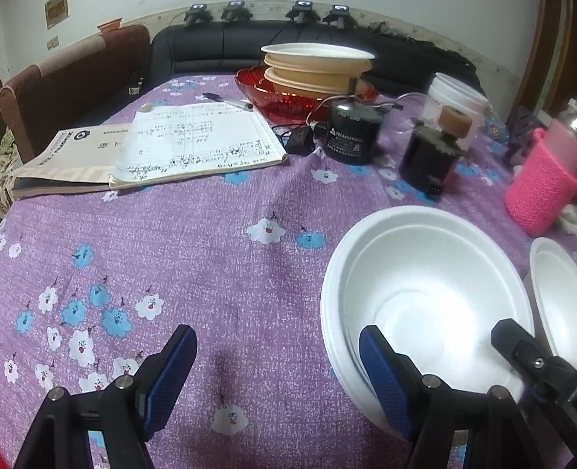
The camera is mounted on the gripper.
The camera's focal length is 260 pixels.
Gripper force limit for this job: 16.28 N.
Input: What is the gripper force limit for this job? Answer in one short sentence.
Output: The gripper force limit is 16.28 N.
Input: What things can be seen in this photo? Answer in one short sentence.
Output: A white tub, a flowered purple tablecloth, papers, a pen, a stack of plates or bowls, black-and-clear containers, a pink item and a dark sofa are in view.
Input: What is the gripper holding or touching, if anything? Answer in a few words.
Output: The rim of a white tub
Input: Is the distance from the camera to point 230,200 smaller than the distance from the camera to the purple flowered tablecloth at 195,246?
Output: No.
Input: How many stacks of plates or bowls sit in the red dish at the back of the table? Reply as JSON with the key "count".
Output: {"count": 1}
